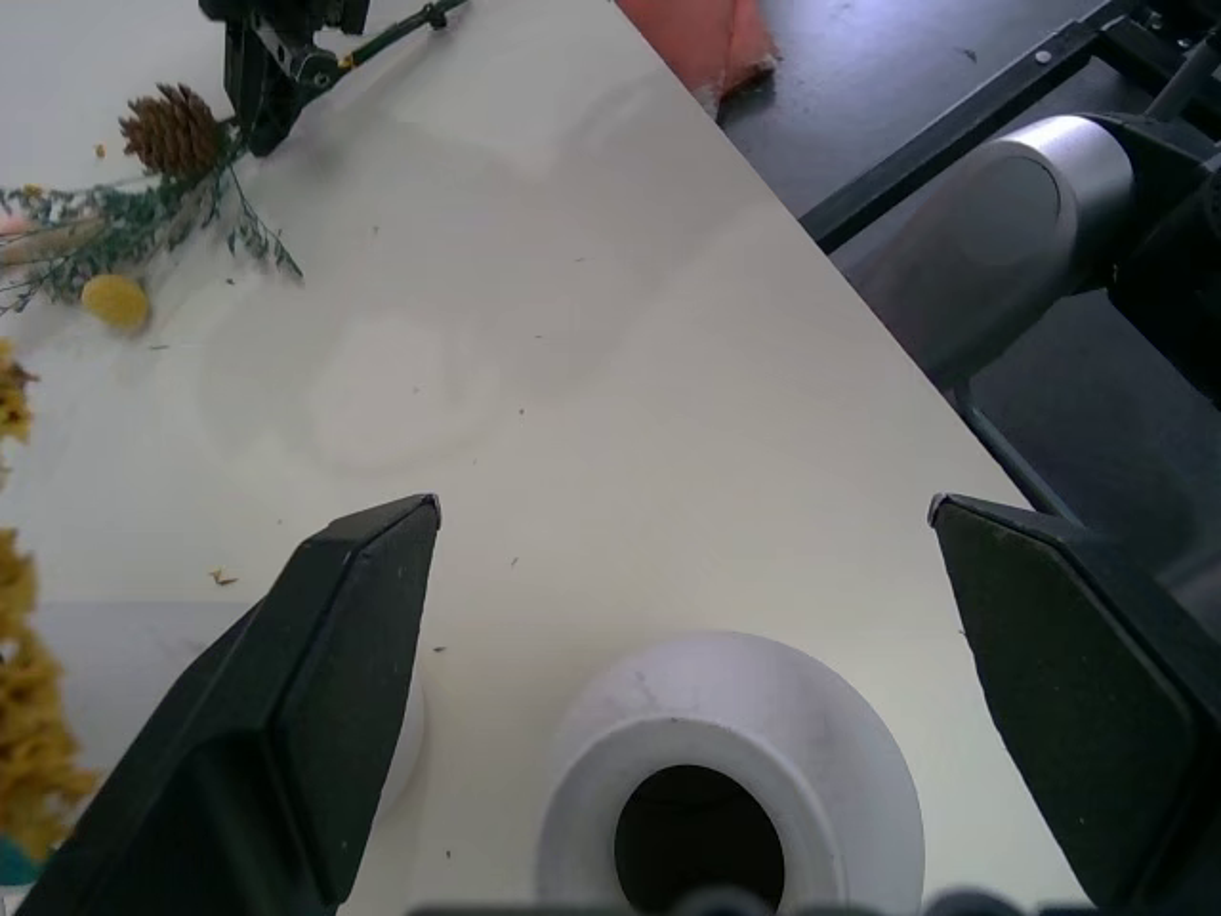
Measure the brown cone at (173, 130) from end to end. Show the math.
Actual size ≈ 4.2 cm
Endpoints: (121, 130), (220, 130)
Size in pixels = 220 - 121 = 99 px
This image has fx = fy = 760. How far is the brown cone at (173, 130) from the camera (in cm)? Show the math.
Depth = focal length * actual size / size in pixels = 760 * 4.2 / 99 = 32.2 cm
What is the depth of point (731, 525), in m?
0.26
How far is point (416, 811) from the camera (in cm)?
25.9
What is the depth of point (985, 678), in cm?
9.0
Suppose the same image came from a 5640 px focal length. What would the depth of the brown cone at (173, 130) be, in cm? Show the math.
Depth = focal length * actual size / size in pixels = 5640 * 4.2 / 99 = 239.3 cm
